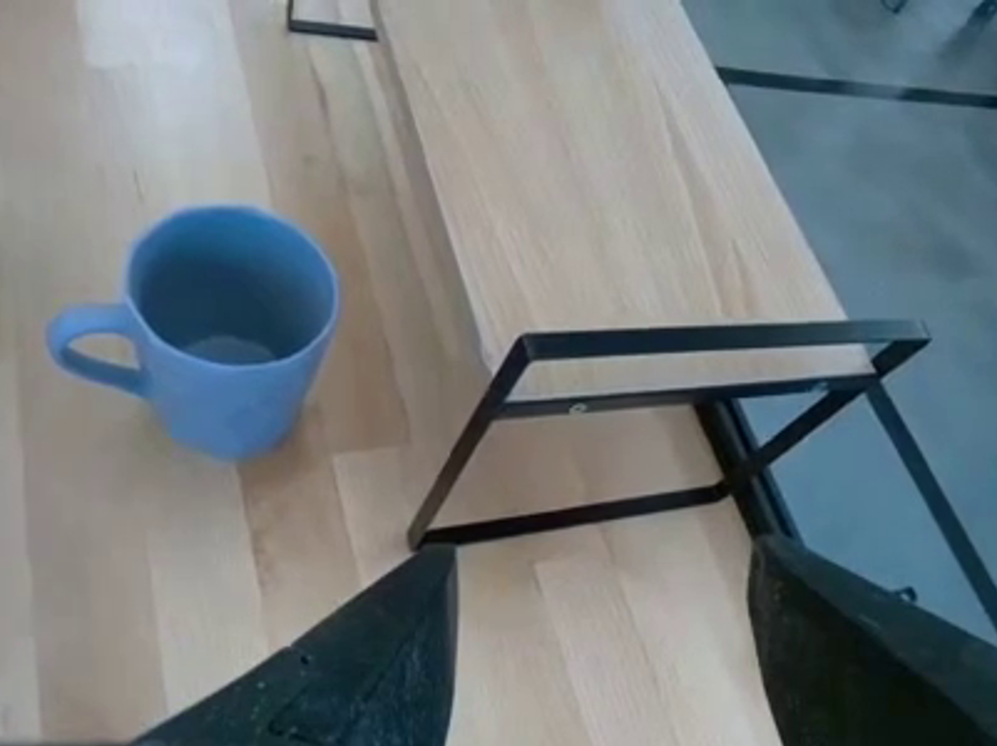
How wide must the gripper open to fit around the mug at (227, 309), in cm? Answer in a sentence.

In reality, the mug at (227, 309) is 8.8 centimetres wide.

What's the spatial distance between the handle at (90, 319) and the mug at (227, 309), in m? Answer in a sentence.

Going straight from the handle at (90, 319) to the mug at (227, 309) covers 0.086 metres.

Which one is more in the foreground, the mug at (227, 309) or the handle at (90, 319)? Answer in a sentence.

Between the mug at (227, 309) and the handle at (90, 319), the one closer to the camera is the handle.

